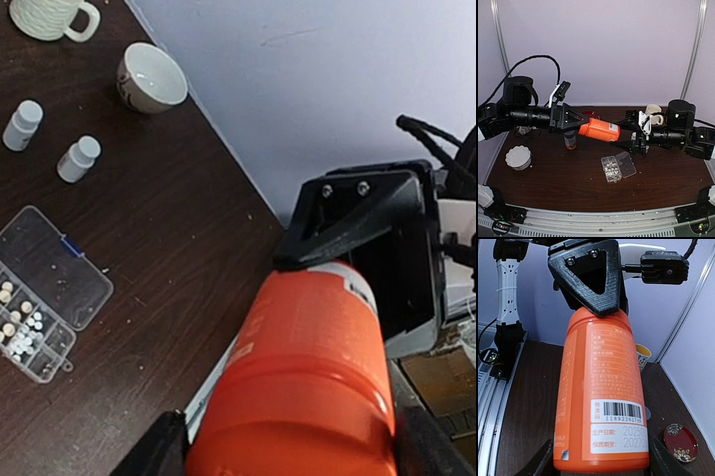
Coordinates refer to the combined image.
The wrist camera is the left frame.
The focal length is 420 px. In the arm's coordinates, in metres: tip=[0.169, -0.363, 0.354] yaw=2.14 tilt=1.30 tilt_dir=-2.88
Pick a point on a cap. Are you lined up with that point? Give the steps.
Cap: pixel (293, 451)
Where the gripper would land if it went straight down: (290, 433)
Error right in the image ≈ -0.013 m
Error up in the image ≈ -0.008 m
Image right, in the arm's axes = (cos(yaw), sin(yaw)) = (cos(2.14), sin(2.14)) = (-0.539, 0.842)
Image up, in the arm's axes = (-sin(yaw), cos(yaw)) = (-0.842, -0.539)
Move = error right * image right + error up * image up = -0.013 * (-0.539, 0.842) + (-0.008) * (-0.842, -0.539) = (0.014, -0.007) m
Target = tip + move = (0.169, -0.363) + (0.014, -0.007) = (0.183, -0.370) m
Distance to move = sqrt(0.014^2 + (-0.007)^2) = 0.016 m
Lined up (within 0.02 m)? 0.016 < 0.02, so yes
